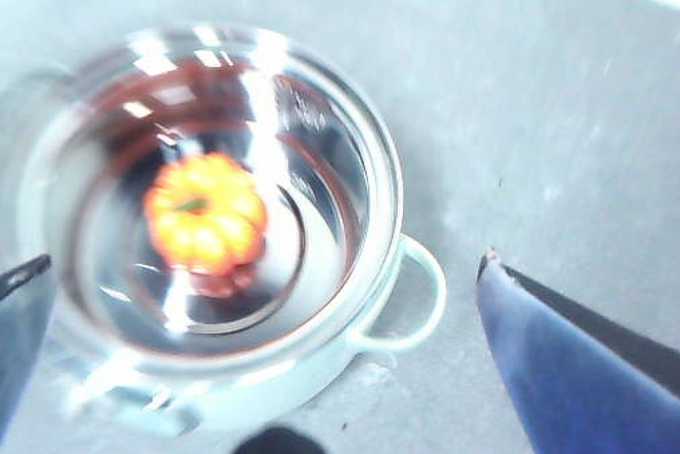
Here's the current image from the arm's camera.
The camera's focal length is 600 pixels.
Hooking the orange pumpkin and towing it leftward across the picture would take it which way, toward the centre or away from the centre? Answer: away from the centre
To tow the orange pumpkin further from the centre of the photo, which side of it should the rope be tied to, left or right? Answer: left
